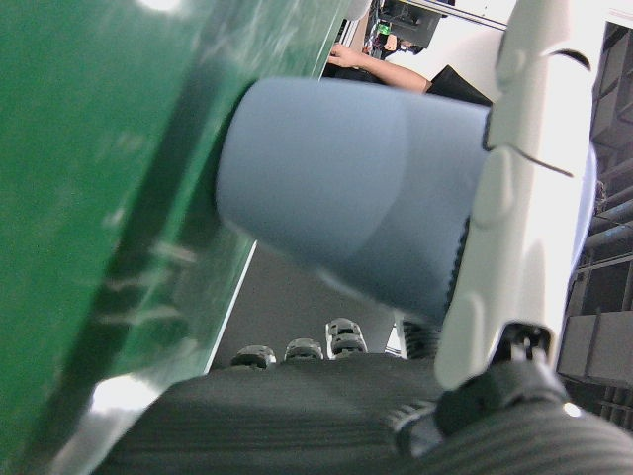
The cup at pixel (366, 208) lies at roughly 106 mm from the camera.
Of the surface at (38, 365) and the surface at (104, 376), the one sitting further away is the surface at (104, 376).
From the viewpoint of this photo, the surface at (165, 186) is 90 mm away.
Comparing the surface at (182, 305) and the surface at (497, 415), the more distant object is the surface at (182, 305).
Measured point to point, the surface at (165, 186) and the cup at pixel (366, 208) are 44 mm apart.
